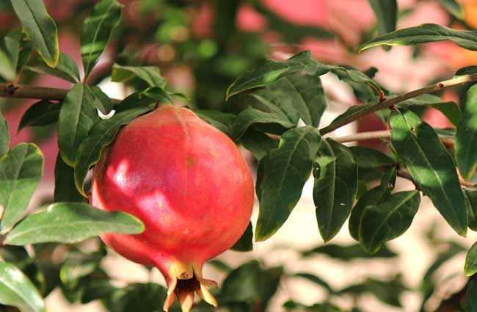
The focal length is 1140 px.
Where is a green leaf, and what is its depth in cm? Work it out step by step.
Location: (289, 68)
Edges: (230, 84), (376, 83)
Apparent size = sqrt((376 - 230)**2 + (84 - 83)**2) = 146 px
True size ~ 7.4 cm
Depth = focal length * true size / apparent size = 1140 * 7.4 / 146 = 57.8 cm
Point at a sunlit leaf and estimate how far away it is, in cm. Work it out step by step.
Location: (71, 225)
Edges: (6, 235), (137, 219)
Apparent size = sqrt((137 - 6)**2 + (235 - 219)**2) = 132 px
True size ~ 6.0 cm
Depth = focal length * true size / apparent size = 1140 * 6.0 / 132 = 51.8 cm
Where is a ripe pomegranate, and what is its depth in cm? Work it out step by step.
Location: (175, 196)
Edges: (156, 109), (188, 310)
Apparent size = sqrt((188 - 156)**2 + (310 - 109)**2) = 204 px
True size ~ 9.6 cm
Depth = focal length * true size / apparent size = 1140 * 9.6 / 204 = 53.6 cm
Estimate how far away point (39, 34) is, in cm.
57.7
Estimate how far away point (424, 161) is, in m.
0.578
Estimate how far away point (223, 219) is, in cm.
53.4
